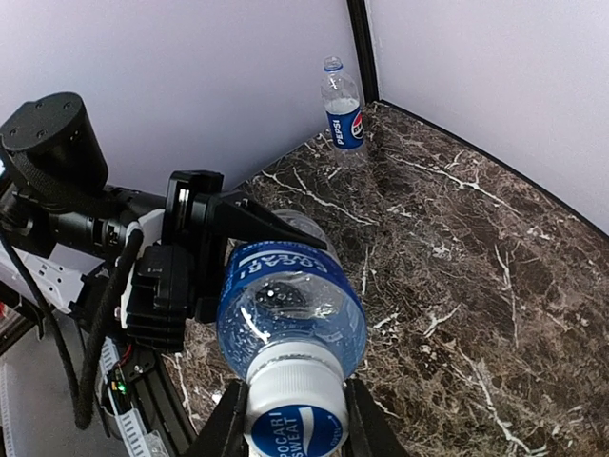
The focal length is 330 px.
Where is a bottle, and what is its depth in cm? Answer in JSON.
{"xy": [339, 88], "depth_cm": 48.5}
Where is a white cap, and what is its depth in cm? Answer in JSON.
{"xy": [297, 416], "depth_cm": 7.4}
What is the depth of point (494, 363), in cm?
35.2
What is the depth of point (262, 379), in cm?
8.4
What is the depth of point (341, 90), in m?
0.487
